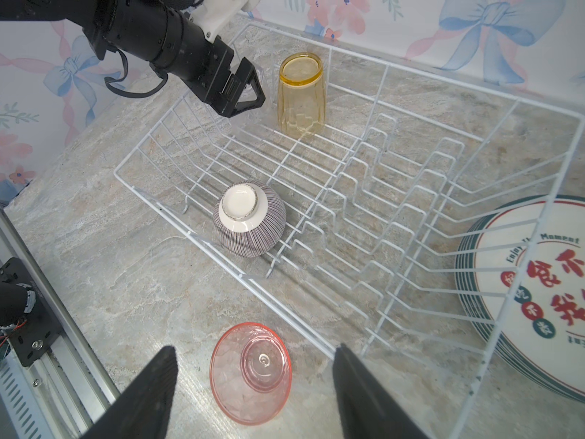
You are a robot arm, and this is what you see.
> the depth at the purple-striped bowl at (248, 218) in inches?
12.3 inches
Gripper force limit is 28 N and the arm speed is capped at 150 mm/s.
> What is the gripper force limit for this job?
28 N
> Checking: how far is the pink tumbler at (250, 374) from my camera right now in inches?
12.4 inches
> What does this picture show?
A white wire dish rack on a stone-look surface holds an amber glass and an upside-down striped bowl, with a reddish glass in front, plates to the right and a robot arm at the upper left.
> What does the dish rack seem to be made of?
It seems to be made of white coated wire.
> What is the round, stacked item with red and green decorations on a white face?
A stack of plates
